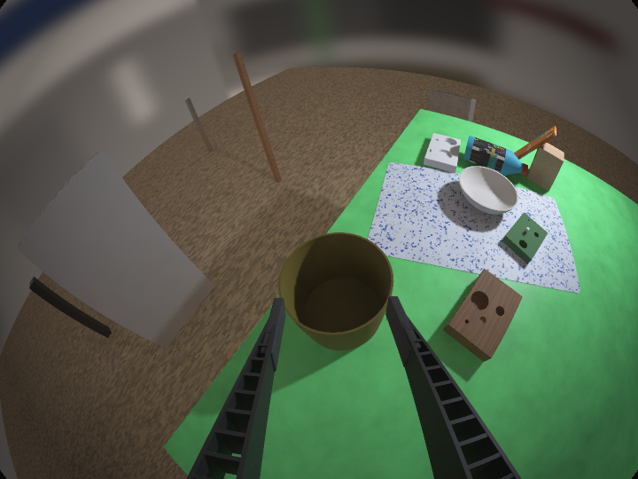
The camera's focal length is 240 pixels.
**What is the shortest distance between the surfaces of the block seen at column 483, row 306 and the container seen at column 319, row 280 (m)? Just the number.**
0.089

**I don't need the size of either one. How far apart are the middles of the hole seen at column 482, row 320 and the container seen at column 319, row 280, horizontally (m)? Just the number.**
0.203

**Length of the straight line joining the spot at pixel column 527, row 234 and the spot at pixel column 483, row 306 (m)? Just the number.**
0.189

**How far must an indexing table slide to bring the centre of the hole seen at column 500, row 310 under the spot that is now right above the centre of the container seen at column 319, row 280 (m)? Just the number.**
0.234

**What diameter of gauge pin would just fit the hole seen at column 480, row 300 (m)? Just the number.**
0.030

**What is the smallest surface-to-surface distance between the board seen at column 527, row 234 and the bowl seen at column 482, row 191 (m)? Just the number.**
0.025

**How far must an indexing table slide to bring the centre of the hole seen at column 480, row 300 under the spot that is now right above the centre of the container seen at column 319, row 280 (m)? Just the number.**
0.202

